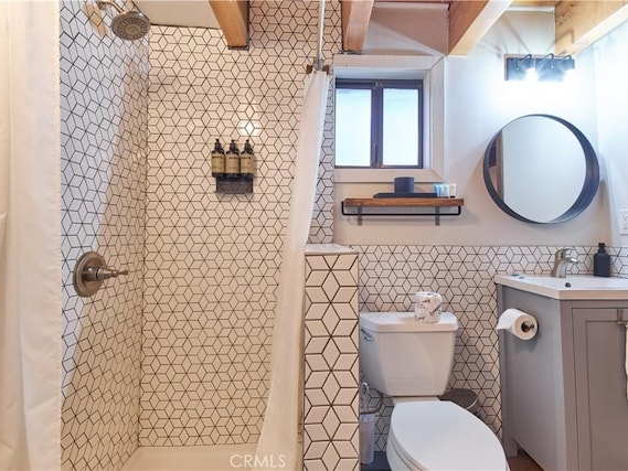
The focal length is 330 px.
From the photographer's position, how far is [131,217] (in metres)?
1.70

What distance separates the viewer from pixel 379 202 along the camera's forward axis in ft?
5.84

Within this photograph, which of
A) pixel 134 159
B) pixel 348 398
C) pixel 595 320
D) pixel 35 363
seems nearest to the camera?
pixel 35 363

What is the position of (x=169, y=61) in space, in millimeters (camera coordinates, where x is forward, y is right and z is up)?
(1854, -807, 978)

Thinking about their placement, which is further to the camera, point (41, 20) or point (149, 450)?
point (149, 450)

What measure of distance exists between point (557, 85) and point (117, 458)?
313 centimetres

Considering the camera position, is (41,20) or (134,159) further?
(134,159)

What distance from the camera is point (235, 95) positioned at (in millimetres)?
1866

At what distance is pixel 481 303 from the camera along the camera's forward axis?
187 centimetres

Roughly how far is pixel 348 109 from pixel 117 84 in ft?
4.06

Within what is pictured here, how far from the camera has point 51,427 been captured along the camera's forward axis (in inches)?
36.6

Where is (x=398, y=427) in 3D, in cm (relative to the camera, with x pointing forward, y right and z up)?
(127, 34, -76)

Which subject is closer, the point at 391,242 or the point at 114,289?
the point at 114,289

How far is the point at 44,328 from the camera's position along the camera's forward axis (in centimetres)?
94

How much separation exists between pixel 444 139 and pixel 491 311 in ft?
3.45

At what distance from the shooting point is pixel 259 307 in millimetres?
1835

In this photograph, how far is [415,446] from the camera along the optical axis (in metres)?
1.15

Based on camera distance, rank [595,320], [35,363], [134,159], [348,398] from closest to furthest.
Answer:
1. [35,363]
2. [348,398]
3. [595,320]
4. [134,159]

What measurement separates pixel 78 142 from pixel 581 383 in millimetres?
2289

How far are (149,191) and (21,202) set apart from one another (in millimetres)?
918

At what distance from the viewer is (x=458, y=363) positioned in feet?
6.08

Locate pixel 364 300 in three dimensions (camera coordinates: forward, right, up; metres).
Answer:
(1.87, 0.30, -0.38)

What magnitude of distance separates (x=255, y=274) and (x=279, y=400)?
27.6 inches
